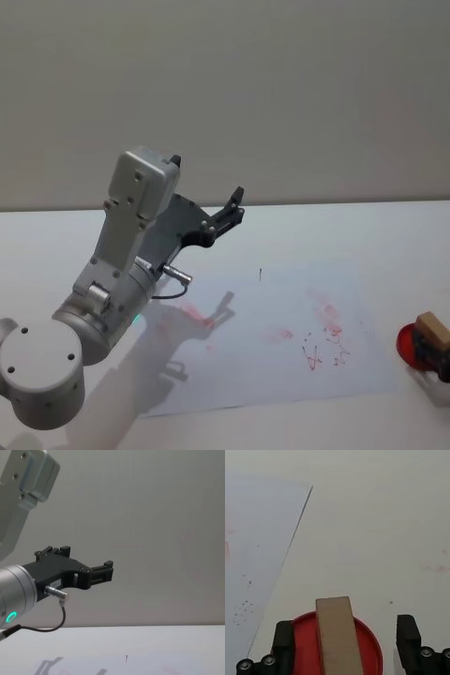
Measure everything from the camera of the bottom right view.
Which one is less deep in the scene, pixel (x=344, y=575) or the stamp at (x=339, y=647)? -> The stamp at (x=339, y=647) is in front.
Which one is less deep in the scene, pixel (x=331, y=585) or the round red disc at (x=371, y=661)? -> The round red disc at (x=371, y=661) is in front.
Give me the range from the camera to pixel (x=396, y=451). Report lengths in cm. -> About 33.1 cm.
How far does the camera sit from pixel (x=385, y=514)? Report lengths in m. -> Somewhere near 0.283 m.
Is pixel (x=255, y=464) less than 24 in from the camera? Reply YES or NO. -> YES
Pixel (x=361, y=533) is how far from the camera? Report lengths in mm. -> Roughly 269 mm.
